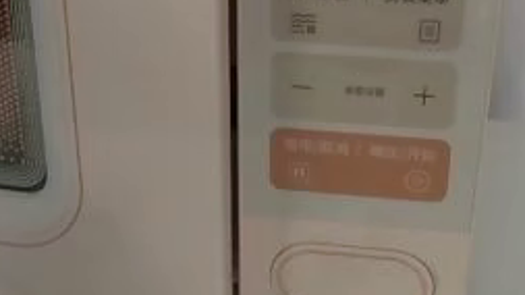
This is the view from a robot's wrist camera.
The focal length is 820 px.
Q1. What's the camera's distance to the orange key in inches? Format: JSON
A1. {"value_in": 11}

Q2. how long is the thing, the orange key
Answer in inches. Format: JSON
A2. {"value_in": 2}

Q3. Please tell me the depth of the button as seen from the camera. Answer in inches. Format: JSON
A3. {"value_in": 11}

